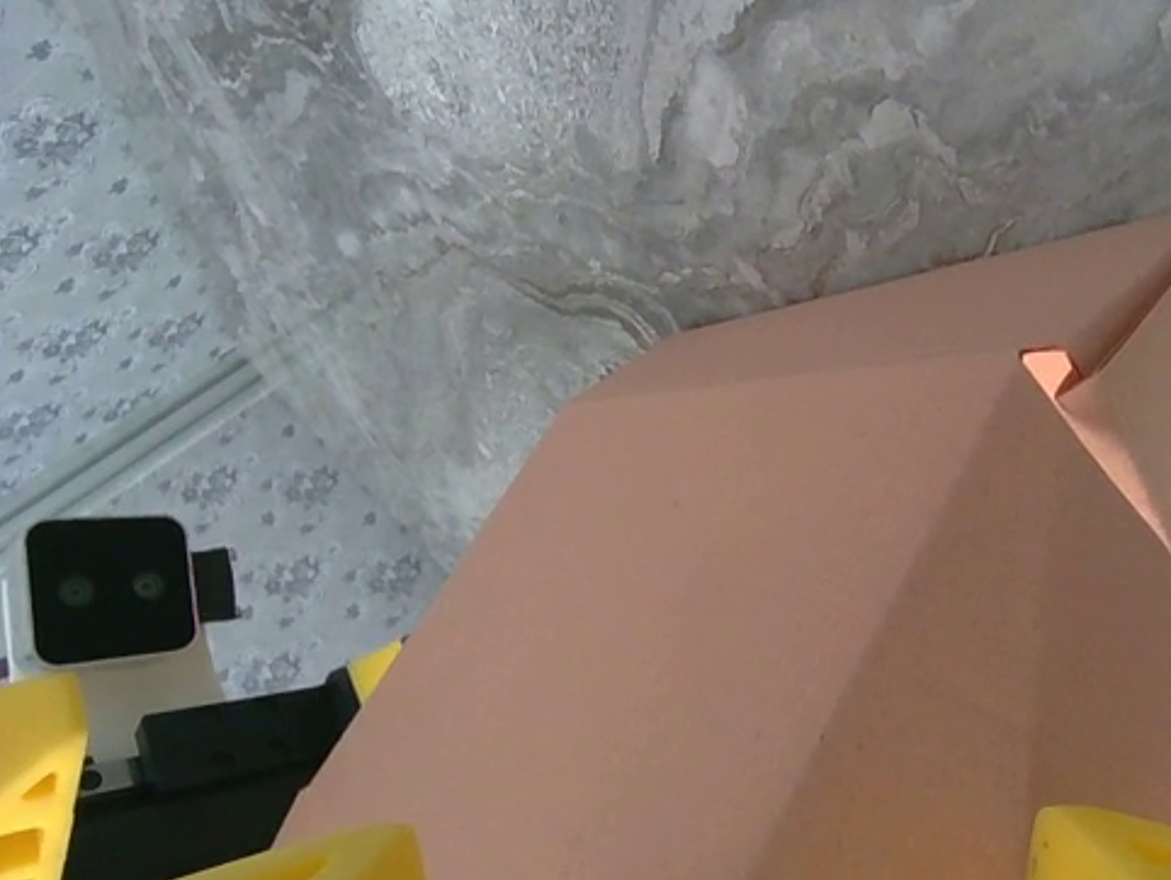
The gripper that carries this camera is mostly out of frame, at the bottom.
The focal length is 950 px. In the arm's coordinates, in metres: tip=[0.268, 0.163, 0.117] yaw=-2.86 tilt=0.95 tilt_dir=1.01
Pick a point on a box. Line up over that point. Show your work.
Box: pixel (858, 645)
Going straight down, the gripper lands at: (725, 858)
Offset right in the image ≈ -0.005 m (measured in the arm's xy plane; from this camera angle, the point appears right of the landing spot)
Offset up in the image ≈ 0.006 m
Image right, in the arm's axes = (cos(yaw), sin(yaw)) = (cos(-2.86), sin(-2.86)) = (-0.961, -0.278)
Image up, in the arm's axes = (-sin(yaw), cos(yaw)) = (0.278, -0.961)
Move = offset right × image right + offset up × image up = -0.005 × (-0.961, -0.278) + 0.006 × (0.278, -0.961) = (0.006, -0.004) m
Target = tip + move = (0.268, 0.163) + (0.006, -0.004) = (0.274, 0.159) m
Distance to move = √(0.006² + (-0.004)²) = 0.007 m
Lined up before the move (within 0.02 m)? 0.007 < 0.02, so yes
